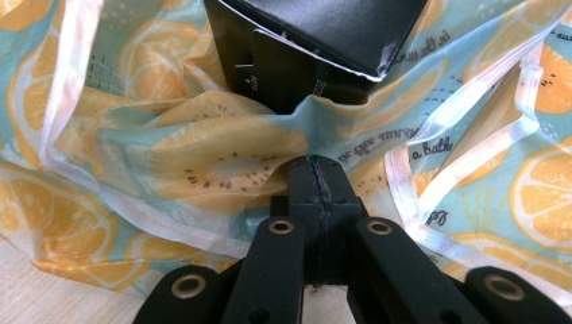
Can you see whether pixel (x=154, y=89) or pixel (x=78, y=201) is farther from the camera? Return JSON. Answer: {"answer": "pixel (x=154, y=89)"}
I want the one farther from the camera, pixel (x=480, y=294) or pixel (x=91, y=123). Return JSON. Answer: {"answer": "pixel (x=91, y=123)"}
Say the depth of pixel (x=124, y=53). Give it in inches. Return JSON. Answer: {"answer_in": 4.5}
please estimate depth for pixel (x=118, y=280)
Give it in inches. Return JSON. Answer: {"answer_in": 3.4}
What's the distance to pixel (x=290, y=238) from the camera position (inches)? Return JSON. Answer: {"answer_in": 2.7}
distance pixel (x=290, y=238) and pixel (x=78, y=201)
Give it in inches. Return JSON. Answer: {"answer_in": 2.7}
